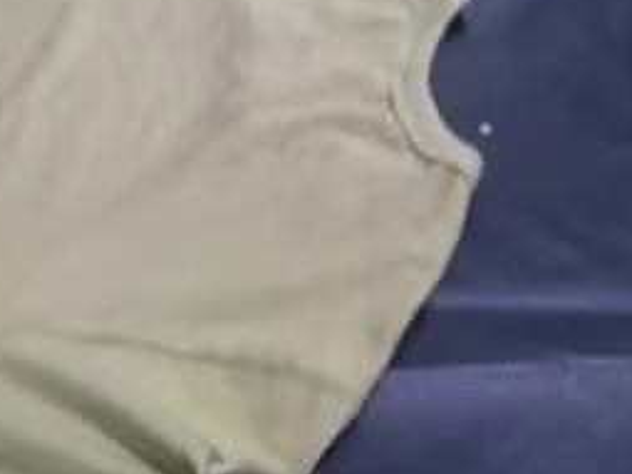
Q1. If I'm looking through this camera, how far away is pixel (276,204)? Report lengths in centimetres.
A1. 35.7

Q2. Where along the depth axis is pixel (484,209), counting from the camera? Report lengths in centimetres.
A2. 36.0

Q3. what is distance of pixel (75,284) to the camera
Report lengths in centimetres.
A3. 32.6

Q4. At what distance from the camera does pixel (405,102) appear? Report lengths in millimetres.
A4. 407

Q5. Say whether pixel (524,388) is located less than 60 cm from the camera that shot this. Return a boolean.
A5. true

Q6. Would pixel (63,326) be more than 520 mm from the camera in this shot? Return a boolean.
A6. false

